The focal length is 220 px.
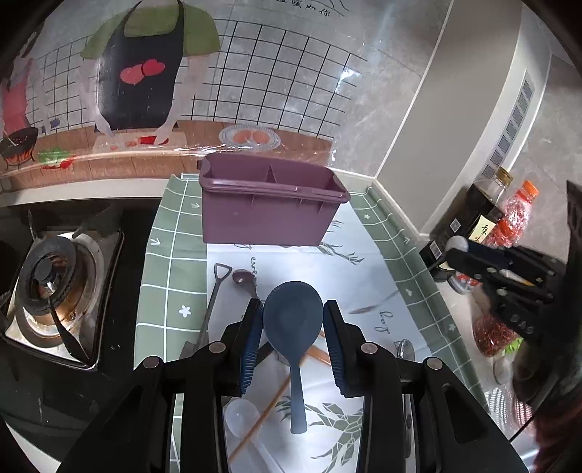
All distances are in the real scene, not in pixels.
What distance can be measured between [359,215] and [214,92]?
38.0 centimetres

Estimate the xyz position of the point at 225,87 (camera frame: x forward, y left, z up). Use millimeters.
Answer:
(297, 113, 268)

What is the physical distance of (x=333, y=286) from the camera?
12.33 inches

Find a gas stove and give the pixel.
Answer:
(51, 291)

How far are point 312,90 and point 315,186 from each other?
18.8cm

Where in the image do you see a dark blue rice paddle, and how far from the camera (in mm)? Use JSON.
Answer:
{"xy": [293, 320], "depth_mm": 118}

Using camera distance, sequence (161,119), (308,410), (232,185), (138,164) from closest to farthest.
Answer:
1. (308,410)
2. (232,185)
3. (161,119)
4. (138,164)

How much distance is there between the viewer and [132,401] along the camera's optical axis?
0.042 meters

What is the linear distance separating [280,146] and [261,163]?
126 mm

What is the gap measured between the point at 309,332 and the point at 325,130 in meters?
0.402

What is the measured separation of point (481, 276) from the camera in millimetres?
131

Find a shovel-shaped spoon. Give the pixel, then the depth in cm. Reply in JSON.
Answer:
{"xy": [210, 309], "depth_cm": 23.9}

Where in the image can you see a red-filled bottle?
(516, 215)

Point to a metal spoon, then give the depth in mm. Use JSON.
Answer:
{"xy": [406, 349], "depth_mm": 251}

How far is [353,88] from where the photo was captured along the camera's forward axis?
0.339 meters

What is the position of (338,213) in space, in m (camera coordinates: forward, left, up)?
(0.451, -0.096, 0.067)

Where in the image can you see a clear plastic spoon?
[242,418]

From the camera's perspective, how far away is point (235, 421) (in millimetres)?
160

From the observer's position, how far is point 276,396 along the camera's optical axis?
19.0cm

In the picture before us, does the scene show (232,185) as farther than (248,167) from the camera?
No

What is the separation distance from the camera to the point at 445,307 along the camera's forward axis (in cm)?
31.3

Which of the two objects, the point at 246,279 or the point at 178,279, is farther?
the point at 246,279

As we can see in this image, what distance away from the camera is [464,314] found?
35.4 centimetres
